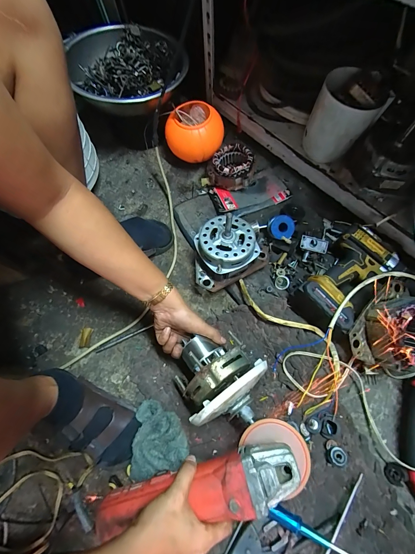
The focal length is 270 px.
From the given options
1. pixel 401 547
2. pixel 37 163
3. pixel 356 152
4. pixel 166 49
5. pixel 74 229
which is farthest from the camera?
pixel 166 49

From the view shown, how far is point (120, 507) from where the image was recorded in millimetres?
345

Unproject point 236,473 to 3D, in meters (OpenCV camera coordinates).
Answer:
(0.036, 0.239, 0.328)

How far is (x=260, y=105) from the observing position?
2.329ft

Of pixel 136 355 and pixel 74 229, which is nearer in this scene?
pixel 74 229

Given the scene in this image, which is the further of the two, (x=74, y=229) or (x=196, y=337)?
(x=196, y=337)

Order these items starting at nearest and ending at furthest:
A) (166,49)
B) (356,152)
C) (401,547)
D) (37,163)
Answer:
(37,163) < (401,547) < (356,152) < (166,49)

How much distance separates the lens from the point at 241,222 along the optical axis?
1.790ft

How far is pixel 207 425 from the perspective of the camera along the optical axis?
491mm

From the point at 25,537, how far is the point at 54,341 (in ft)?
1.047

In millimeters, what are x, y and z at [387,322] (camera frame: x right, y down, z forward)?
(297, 75, 440)

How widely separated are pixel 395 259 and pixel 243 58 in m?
0.592

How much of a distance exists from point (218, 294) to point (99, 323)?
26.8 cm

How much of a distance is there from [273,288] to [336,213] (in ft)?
0.902

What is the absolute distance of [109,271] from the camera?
1.254ft

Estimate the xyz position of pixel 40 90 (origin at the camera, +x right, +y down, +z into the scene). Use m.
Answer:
(-0.179, -0.200, 0.286)

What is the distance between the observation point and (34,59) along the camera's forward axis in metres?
0.268

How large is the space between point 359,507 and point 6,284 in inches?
32.32

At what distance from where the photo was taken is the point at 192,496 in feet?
1.088

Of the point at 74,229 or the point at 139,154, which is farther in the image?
the point at 139,154

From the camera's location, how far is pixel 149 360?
542mm

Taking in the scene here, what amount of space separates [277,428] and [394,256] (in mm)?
411

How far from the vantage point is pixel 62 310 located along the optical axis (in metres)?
0.602
